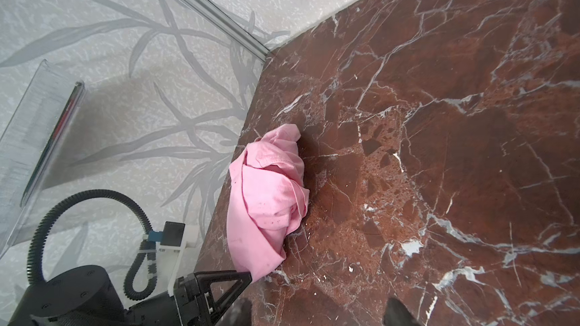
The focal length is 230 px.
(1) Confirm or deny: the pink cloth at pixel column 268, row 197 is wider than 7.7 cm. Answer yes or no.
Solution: Yes
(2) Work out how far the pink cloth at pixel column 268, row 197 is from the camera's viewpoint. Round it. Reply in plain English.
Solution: The pink cloth at pixel column 268, row 197 appears at a camera distance of 33 cm.
